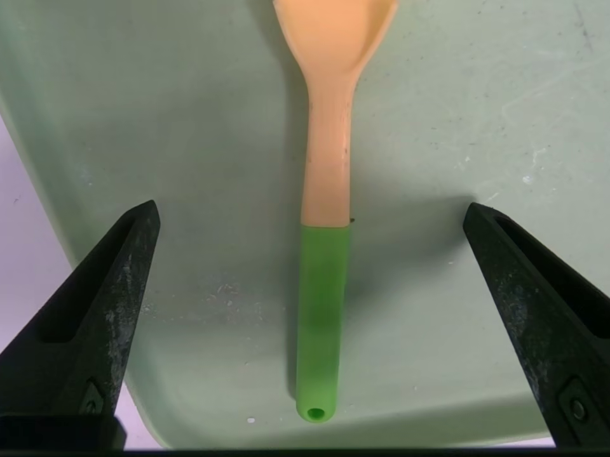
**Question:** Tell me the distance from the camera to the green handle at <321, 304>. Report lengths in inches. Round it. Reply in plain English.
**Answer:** The estimated depth of the green handle at <321, 304> from the camera is 5 inches.

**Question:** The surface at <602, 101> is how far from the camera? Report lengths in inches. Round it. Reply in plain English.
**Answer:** The camera sees the surface at <602, 101> at a depth of 5 inches.

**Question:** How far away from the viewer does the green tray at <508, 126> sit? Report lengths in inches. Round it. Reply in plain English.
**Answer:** The depth of the green tray at <508, 126> is 5 inches.

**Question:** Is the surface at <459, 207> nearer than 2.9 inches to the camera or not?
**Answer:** No.

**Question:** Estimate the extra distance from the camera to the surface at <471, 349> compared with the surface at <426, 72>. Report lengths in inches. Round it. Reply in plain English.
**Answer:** Taking the surface at <426, 72> as the reference, the surface at <471, 349> is farther away by 1 inch.

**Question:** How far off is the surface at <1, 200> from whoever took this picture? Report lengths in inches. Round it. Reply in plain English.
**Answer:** The depth of the surface at <1, 200> is 5 inches.

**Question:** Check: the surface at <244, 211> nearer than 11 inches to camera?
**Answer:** Yes.

